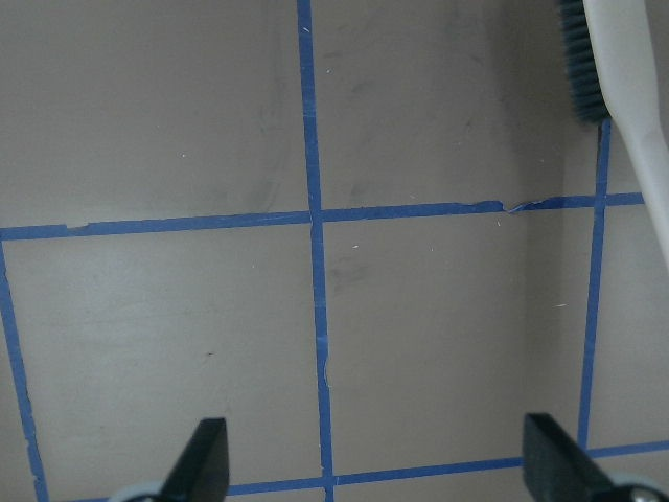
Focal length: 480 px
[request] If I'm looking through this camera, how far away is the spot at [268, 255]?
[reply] 389 mm.
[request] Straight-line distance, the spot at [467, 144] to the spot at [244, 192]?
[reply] 181 mm.
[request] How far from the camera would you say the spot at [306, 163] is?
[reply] 376 mm.
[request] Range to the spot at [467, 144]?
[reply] 385 mm.
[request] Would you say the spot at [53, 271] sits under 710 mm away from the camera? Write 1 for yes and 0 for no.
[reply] 1
